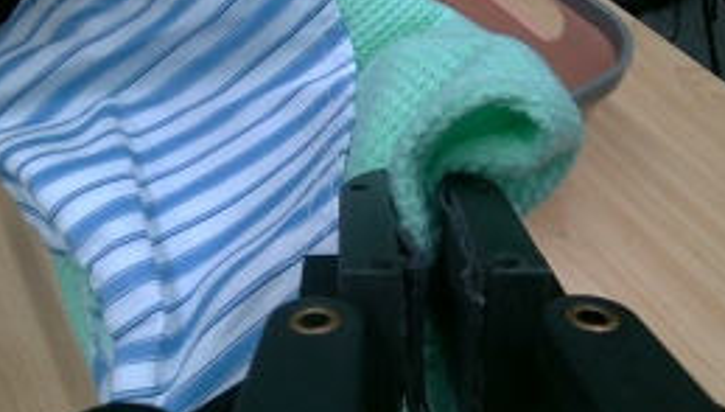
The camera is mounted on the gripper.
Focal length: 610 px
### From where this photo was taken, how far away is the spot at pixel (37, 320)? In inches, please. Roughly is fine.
12

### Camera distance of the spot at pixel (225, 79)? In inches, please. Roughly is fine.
5

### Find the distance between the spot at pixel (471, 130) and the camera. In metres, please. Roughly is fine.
0.09

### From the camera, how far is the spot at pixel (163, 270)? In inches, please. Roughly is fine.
4

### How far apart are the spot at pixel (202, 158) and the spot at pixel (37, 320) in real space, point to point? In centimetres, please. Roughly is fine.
22

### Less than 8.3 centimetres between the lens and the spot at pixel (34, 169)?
No.

